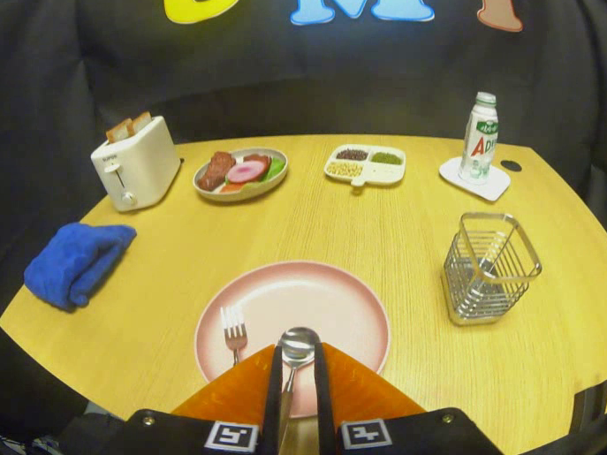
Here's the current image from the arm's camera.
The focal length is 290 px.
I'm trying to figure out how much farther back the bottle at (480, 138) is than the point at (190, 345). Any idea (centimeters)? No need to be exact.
14
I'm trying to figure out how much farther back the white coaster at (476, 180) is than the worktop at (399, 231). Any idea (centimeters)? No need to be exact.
7
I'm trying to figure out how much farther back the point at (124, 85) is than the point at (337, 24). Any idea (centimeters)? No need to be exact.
19
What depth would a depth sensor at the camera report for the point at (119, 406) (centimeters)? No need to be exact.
21
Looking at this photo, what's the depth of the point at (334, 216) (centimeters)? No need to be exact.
46
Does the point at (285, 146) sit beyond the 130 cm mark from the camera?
no
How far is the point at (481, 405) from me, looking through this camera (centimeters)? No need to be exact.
18
